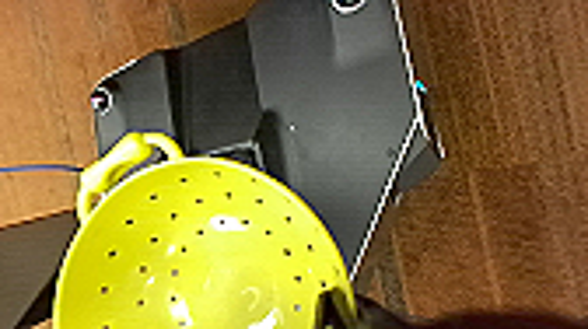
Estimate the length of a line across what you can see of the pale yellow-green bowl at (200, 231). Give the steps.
Actual size ≈ 10.1 cm
Opposite edges: (78, 231), (327, 231)
Size in pixels = 327 - 78 = 249 px
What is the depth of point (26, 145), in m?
1.207
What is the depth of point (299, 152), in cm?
44.9
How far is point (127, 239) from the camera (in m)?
0.137
